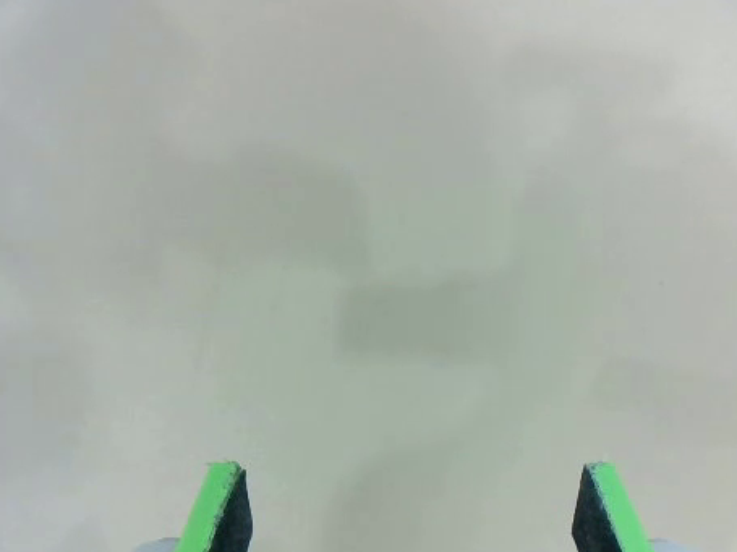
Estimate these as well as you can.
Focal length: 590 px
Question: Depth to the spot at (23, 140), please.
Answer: 10 in.

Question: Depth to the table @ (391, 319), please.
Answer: 10 in.

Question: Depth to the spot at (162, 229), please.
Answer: 10 in.

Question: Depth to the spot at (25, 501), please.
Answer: 10 in.

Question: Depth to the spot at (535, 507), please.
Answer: 10 in.

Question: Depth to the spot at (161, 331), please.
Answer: 10 in.

